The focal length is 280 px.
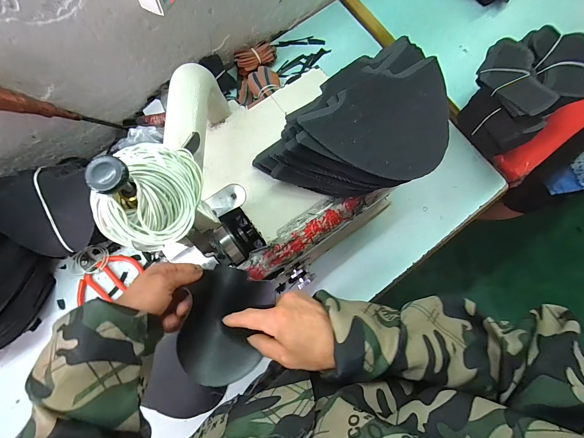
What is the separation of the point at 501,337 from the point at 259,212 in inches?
11.58

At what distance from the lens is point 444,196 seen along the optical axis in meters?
0.54

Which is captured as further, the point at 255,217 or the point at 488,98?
the point at 488,98

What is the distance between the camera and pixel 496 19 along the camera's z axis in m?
0.59

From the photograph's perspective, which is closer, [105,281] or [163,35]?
[163,35]

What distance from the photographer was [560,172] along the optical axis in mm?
766

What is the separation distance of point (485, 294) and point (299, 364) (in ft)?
4.21

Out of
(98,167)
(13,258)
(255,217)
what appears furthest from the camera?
(13,258)

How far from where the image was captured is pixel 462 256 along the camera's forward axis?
4.210 feet

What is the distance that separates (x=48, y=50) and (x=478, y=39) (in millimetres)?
746

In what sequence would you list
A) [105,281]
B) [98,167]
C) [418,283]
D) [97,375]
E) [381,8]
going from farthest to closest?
[418,283] > [381,8] > [105,281] > [97,375] > [98,167]

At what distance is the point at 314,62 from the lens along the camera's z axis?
59.2 centimetres

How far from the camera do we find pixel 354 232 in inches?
20.93

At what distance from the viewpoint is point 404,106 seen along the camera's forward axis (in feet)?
1.12

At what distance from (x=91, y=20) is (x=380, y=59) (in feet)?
1.23

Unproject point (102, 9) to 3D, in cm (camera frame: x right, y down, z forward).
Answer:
(-24.2, -26.9, 36.4)

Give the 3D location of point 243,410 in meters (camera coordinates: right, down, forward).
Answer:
(-0.047, 0.184, 0.272)

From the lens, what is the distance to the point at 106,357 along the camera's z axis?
25.9cm

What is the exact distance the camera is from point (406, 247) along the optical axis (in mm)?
531

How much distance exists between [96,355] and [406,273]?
0.47 m

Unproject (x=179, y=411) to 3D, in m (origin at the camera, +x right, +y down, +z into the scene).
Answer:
(-0.186, 0.317, 0.469)

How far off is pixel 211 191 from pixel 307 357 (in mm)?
245

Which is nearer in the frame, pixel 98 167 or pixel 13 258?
pixel 98 167
